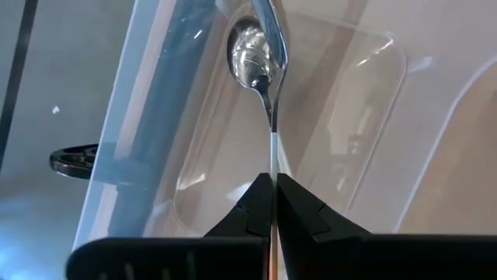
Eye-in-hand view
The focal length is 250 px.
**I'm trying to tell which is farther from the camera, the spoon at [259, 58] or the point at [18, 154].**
The point at [18, 154].

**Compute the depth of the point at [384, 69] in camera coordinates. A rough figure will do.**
The point at [384, 69] sits about 0.16 m away.

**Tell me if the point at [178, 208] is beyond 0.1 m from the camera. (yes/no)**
Yes

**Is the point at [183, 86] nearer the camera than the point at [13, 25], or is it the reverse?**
I'd say the point at [183, 86].

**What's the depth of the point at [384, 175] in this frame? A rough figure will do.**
Roughly 0.16 m.

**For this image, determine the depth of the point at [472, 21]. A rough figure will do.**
It's about 0.14 m away.

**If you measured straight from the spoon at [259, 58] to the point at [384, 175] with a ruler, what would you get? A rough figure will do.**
It comes to 0.11 m.

